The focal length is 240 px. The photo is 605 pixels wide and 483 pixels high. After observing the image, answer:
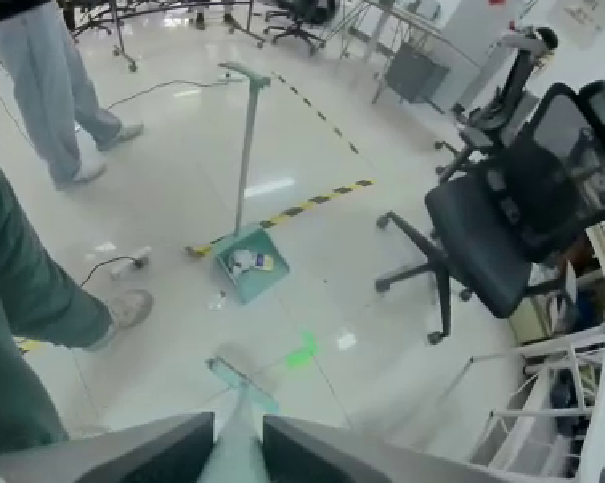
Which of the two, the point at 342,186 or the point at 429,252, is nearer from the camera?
the point at 429,252

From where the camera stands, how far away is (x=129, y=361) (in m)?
0.621

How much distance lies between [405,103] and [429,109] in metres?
0.402

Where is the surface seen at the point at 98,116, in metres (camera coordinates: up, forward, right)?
(0.673, 0.890, -0.916)

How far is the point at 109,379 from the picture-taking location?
563 millimetres

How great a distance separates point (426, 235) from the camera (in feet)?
4.723

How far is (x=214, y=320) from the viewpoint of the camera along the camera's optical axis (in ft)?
2.645

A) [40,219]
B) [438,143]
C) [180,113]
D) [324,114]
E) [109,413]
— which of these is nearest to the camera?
[109,413]

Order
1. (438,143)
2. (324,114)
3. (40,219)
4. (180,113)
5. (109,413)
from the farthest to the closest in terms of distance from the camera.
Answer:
1. (438,143)
2. (324,114)
3. (180,113)
4. (40,219)
5. (109,413)

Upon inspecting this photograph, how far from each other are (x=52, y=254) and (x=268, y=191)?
3.424 ft

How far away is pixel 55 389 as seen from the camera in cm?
45.9

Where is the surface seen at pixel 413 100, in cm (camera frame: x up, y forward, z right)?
(146.0, 243.4, 116.8)

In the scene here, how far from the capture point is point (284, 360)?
0.820 m

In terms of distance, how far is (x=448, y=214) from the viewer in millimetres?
811

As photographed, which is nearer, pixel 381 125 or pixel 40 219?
pixel 40 219

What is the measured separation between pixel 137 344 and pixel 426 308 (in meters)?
1.304

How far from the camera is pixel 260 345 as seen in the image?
81.8cm

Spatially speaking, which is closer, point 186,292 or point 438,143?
point 186,292

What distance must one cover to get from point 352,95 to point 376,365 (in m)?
2.096

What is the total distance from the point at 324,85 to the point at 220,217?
5.472 feet

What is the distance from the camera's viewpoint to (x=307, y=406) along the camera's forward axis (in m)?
0.759

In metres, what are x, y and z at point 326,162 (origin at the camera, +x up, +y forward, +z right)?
(0.454, 1.453, 0.146)

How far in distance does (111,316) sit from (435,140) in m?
2.694
